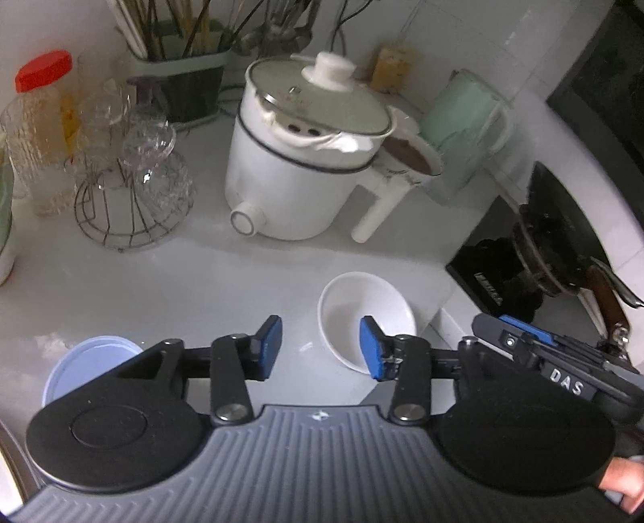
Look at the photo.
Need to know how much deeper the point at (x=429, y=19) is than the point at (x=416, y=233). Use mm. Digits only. 195
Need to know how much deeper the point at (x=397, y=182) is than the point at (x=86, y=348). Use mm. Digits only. 149
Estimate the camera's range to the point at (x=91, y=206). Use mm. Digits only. 308
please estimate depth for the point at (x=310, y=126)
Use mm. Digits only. 258
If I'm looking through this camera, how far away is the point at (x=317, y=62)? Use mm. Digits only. 269
